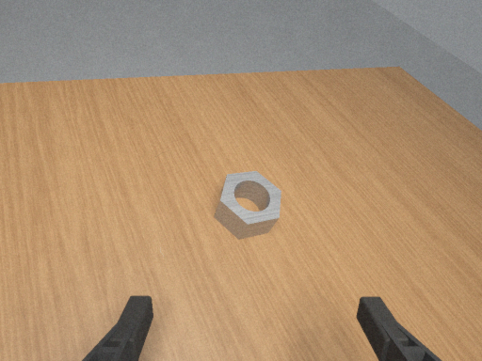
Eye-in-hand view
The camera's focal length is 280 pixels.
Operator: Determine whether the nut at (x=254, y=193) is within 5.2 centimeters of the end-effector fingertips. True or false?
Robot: False.
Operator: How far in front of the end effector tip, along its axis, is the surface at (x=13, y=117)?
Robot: About 10.9 centimeters, forward only.
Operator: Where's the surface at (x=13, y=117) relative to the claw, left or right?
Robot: It's left for the surface at (x=13, y=117).
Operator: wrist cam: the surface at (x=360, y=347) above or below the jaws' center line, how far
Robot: Around 5.7 centimeters down, I think.
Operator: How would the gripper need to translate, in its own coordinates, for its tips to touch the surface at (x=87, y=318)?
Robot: To get to the surface at (x=87, y=318): 7.9 centimeters to the left, 2.0 centimeters down and 1.6 centimeters forward.
